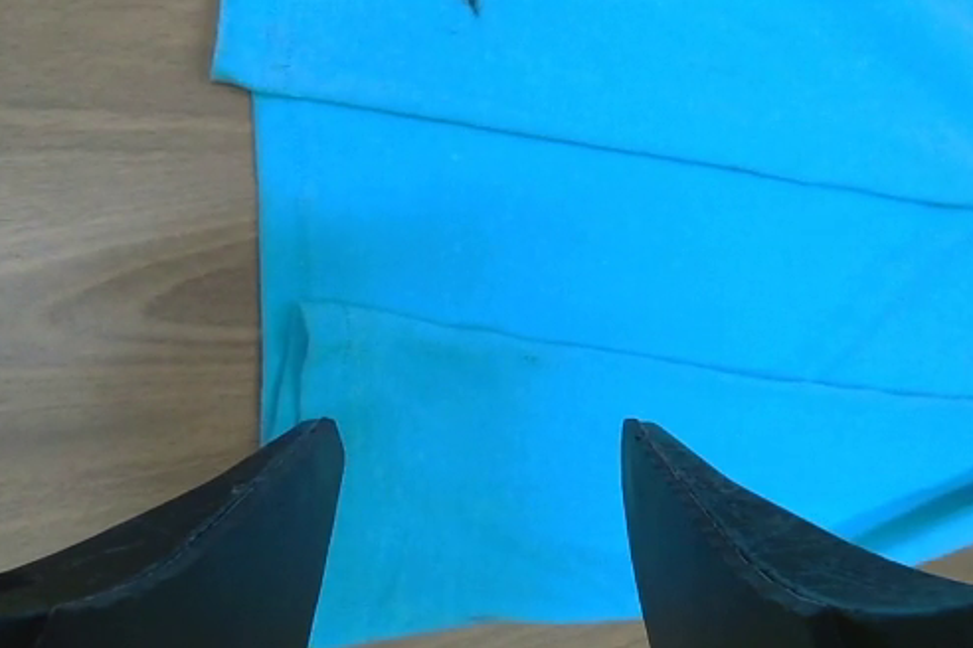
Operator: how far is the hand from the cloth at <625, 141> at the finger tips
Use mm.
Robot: Around 142 mm to the cloth at <625, 141>.
